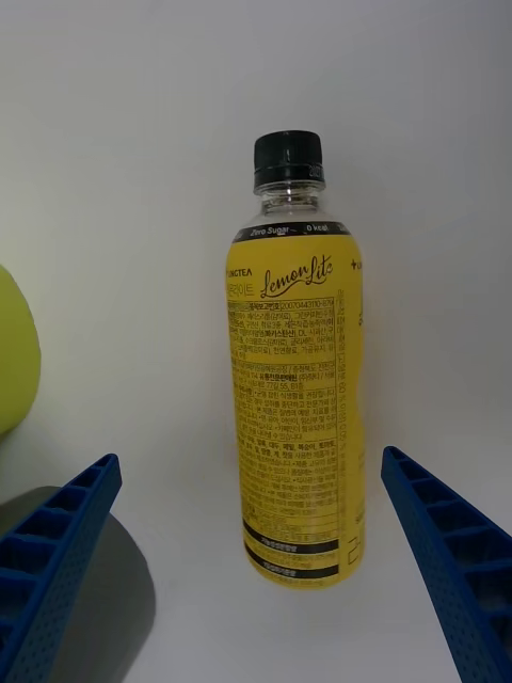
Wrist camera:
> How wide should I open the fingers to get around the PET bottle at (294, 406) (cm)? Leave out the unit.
5.9
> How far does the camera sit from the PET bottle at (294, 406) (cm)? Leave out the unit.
17.6
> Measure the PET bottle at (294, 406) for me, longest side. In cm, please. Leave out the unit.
20.3
